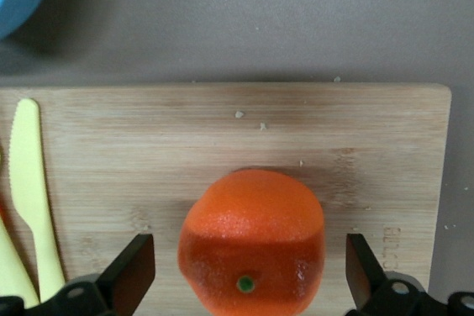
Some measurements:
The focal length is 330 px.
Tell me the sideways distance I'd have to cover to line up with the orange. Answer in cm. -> That's 0.2 cm right.
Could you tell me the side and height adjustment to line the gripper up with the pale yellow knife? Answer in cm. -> It needs 13.0 cm left and 1.7 cm up.
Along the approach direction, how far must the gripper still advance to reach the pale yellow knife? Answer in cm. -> Roughly 2.8 cm.
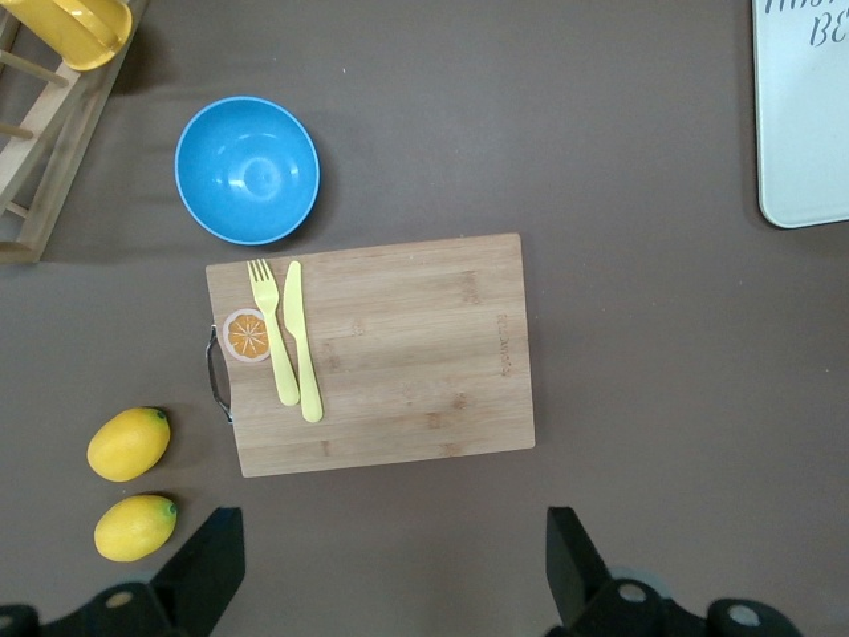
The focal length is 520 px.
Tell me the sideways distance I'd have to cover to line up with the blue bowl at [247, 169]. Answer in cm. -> That's 17.4 cm left.
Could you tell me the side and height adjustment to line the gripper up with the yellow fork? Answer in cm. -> It needs 15.0 cm left and 2.2 cm up.
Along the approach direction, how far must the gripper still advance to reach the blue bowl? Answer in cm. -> Roughly 37.0 cm.
